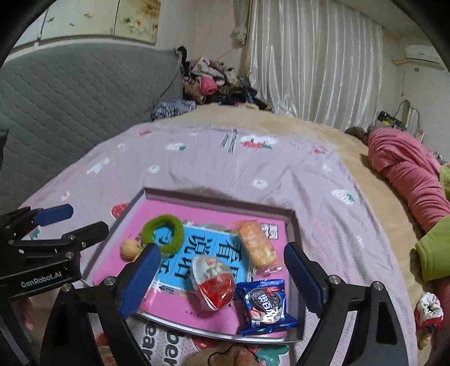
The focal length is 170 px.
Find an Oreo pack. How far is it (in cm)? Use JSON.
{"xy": [266, 304], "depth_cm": 17.1}
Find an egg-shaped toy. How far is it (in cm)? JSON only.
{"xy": [214, 279], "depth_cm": 17.8}
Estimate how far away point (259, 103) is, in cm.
178.1
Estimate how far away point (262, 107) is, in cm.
179.7
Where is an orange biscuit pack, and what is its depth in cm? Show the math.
Location: (256, 243)
Edge pixels: (245, 250), (268, 238)
Apparent span = sqrt((268 - 245)^2 + (250 - 238)^2) = 26 px
True span: about 3.8 cm
Distance = focal length * true span / apparent span = 170 * 3.8 / 26 = 24.8 cm
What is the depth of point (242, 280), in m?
0.224
